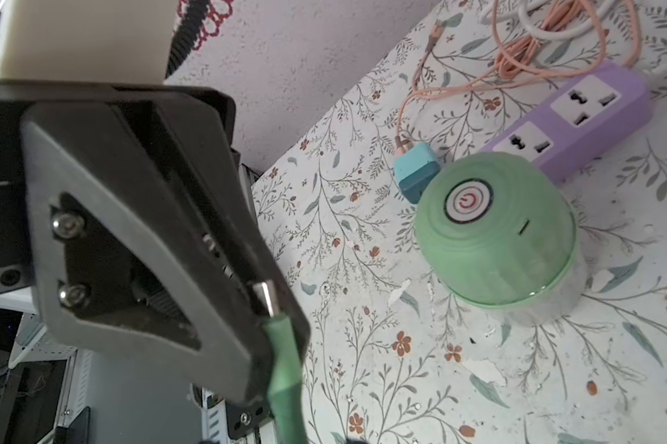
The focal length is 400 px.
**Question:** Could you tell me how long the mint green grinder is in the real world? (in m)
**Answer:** 0.122 m

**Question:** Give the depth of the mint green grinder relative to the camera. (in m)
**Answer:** 0.231 m

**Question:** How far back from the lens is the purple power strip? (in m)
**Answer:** 0.297 m

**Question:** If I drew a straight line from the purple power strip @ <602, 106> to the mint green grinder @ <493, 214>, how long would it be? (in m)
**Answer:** 0.154 m

